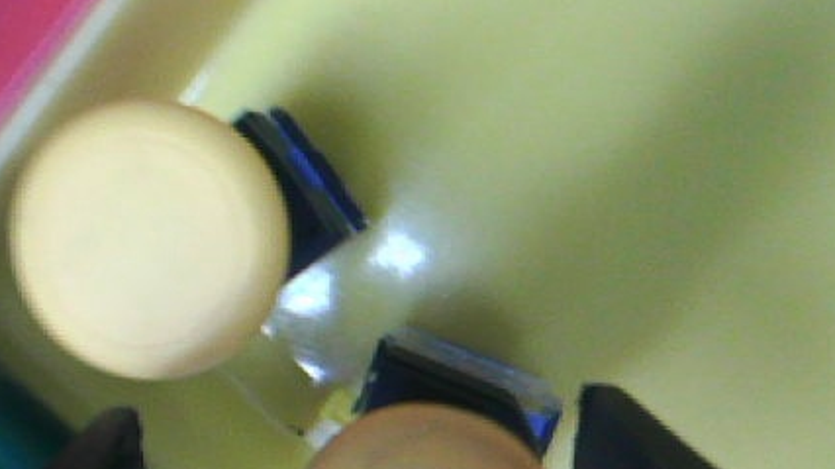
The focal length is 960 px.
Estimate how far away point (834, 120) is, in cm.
19.0
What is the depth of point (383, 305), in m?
0.203
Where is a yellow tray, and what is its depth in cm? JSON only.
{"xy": [624, 34], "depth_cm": 19.5}
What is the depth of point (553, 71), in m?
0.197
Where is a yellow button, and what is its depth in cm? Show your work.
Position in the image: (149, 242)
Opposite edges: (10, 240), (289, 240)
Apparent span = 289 - 10 = 279 px
Actual span ~ 3.9 cm
Depth = focal length * actual span / apparent span = 960 * 3.9 / 279 = 13.4 cm
